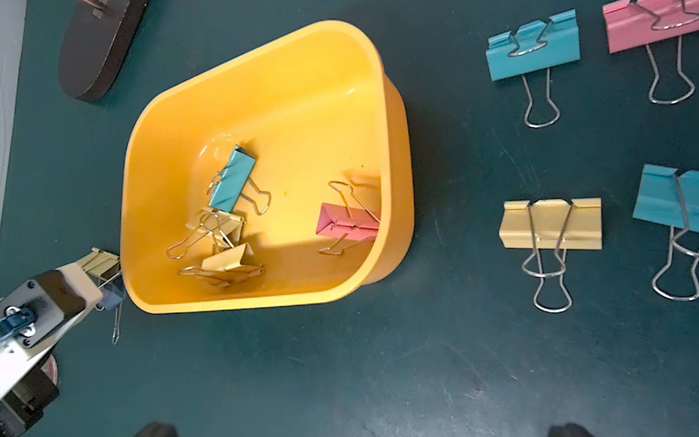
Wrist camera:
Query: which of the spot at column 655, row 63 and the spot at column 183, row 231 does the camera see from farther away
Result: spot at column 183, row 231
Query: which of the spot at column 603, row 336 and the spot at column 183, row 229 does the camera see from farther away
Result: spot at column 183, row 229
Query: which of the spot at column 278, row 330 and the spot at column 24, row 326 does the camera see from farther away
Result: spot at column 278, row 330
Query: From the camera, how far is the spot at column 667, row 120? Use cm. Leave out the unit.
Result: 22.3
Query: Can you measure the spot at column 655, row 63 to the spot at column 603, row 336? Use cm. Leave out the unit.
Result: 14.3
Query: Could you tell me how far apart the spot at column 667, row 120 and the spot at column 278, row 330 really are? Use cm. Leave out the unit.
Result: 28.2
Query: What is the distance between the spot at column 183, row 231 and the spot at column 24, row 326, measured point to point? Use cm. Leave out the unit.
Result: 14.2
